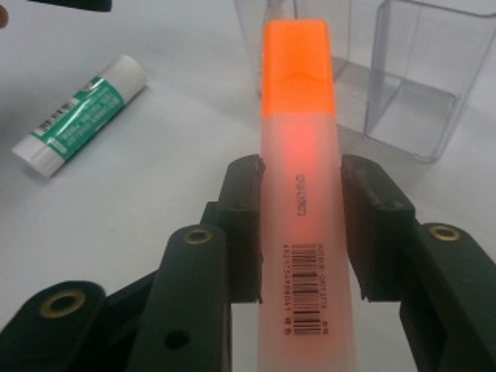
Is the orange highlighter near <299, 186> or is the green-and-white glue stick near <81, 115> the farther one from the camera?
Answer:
The green-and-white glue stick is further away.
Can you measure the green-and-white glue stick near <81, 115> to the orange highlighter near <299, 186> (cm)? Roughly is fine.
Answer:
19 cm or so.
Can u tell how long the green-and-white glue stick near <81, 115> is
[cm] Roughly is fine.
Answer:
Probably 10 cm.
